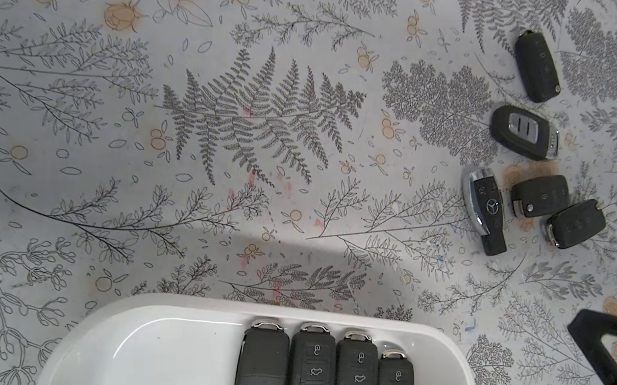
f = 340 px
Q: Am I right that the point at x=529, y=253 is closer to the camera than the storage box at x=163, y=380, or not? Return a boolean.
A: False
